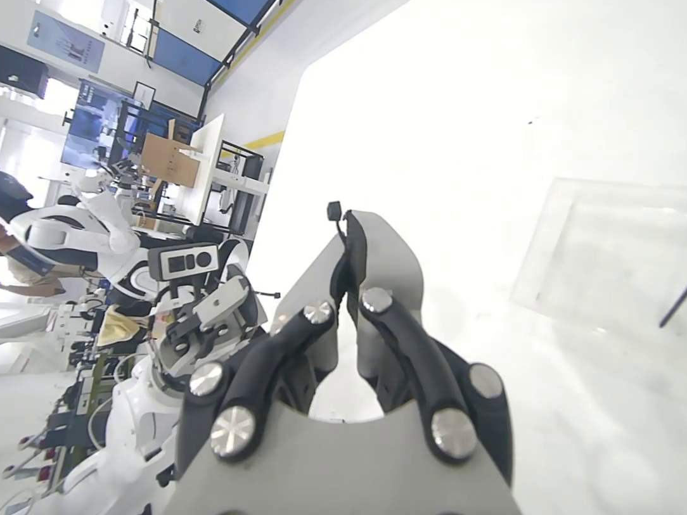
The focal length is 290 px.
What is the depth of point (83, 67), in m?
3.66
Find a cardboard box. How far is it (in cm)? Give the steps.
Location: (161, 159)
Edge pixels: (164, 179), (175, 141)
Apparent span = √((175 - 164)² + (179 - 141)²) = 40 px
Real span ≈ 21.3 cm
Depth = focal length × real span / apparent span = 290 × 21.3 / 40 = 154.4 cm
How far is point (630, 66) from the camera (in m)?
0.21
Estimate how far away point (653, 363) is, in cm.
17.4
